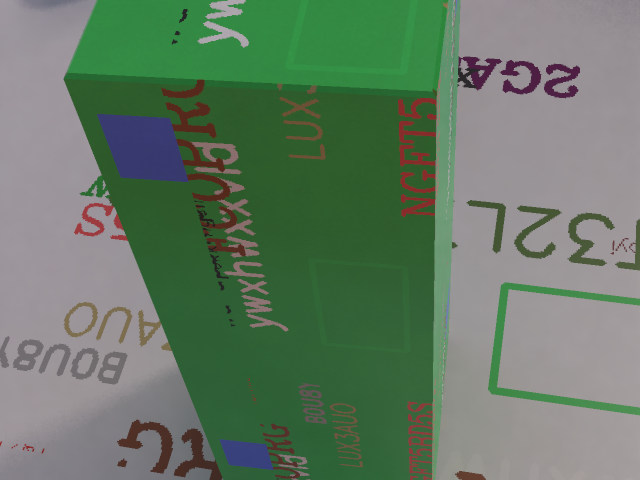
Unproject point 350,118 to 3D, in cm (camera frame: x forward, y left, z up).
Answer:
(18.1, -0.5, 2.2)

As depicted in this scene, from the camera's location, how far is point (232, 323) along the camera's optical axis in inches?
9.73

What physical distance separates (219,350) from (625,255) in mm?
194

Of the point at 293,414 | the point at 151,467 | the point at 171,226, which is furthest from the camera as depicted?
the point at 151,467

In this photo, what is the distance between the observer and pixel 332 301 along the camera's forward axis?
0.232 metres

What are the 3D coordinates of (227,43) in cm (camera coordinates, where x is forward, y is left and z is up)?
(18.5, 1.7, 3.6)

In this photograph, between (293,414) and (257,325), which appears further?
(293,414)

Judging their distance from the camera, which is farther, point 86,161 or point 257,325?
point 86,161

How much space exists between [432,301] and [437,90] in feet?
0.211

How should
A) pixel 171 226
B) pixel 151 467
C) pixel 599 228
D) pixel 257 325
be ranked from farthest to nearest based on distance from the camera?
pixel 599 228 > pixel 151 467 > pixel 257 325 > pixel 171 226

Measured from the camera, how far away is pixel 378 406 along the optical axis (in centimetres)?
27.1

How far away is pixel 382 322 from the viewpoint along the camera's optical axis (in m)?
0.236

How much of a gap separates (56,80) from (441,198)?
0.979ft

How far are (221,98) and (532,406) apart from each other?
8.38 inches

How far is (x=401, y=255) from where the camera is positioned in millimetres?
213

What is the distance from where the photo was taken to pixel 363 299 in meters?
0.229

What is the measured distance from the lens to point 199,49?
7.28 inches

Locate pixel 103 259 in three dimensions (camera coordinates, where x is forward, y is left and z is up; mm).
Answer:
(409, 87, -8)

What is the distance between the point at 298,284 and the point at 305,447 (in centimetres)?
8.8

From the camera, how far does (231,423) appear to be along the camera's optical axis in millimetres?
294

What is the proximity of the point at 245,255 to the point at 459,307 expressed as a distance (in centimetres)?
17.5

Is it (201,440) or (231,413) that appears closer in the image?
(231,413)

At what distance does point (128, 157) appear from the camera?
20.0cm
